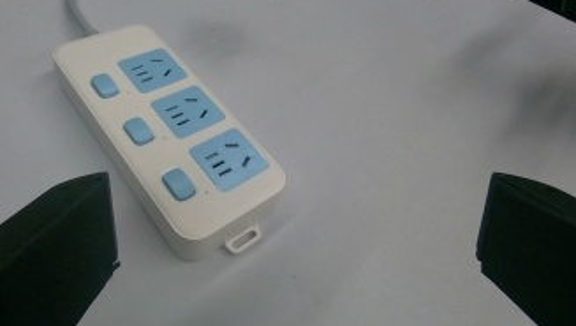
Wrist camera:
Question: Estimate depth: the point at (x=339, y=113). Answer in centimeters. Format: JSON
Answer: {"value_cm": 30.2}

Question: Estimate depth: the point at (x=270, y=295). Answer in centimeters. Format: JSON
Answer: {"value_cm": 20.6}

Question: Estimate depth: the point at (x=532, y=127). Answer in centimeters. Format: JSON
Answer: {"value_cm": 34.5}

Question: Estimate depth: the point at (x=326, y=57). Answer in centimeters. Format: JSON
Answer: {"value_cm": 34.1}

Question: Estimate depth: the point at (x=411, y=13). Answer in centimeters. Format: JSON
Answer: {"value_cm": 41.6}

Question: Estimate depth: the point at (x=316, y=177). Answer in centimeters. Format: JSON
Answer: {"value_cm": 25.9}

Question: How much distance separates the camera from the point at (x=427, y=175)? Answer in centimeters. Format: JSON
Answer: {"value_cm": 28.4}

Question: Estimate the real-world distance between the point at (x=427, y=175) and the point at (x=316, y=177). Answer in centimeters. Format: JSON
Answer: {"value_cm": 8.5}

